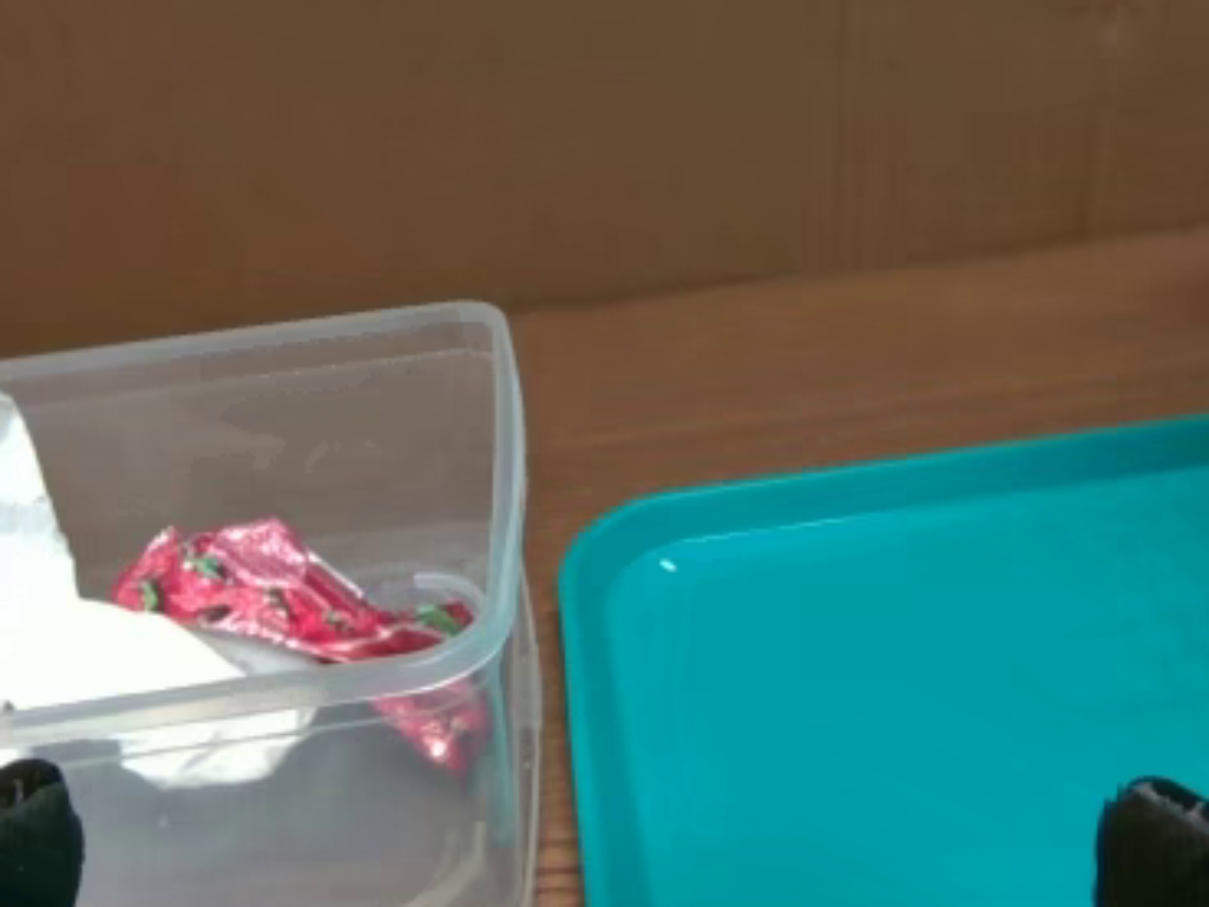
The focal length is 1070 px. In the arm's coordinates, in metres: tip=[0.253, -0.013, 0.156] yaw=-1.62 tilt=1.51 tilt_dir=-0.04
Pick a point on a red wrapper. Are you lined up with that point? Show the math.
Red wrapper: at (238, 576)
Where the gripper would land if lowered straight down: below the picture
Offset right in the picture: about -0.130 m
Offset up in the picture: about 0.214 m
Picture right, in the arm's axes = (cos(yaw), sin(yaw)) = (cos(-1.62), sin(-1.62)) = (-0.049, -0.999)
Picture up, in the arm's axes = (-sin(yaw), cos(yaw)) = (0.999, -0.049)
Move = offset right * picture right + offset up * picture up = -0.130 * (-0.049, -0.999) + 0.214 * (0.999, -0.049) = (0.220, 0.119) m
Target = tip + move = (0.253, -0.013) + (0.220, 0.119) = (0.473, 0.106) m
Length of the move = sqrt(0.220^2 + 0.119^2) = 0.250 m
Lined up (within 0.02 m)? 0.250 >= 0.02, so no
